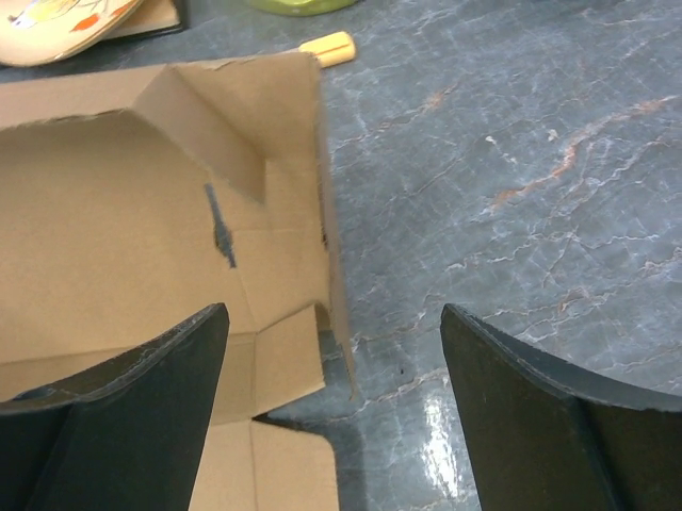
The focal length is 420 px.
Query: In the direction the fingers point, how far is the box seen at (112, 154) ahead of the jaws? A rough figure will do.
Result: Looks like 9 cm.
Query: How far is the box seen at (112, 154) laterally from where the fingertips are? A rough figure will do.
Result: 11 cm left, roughly.
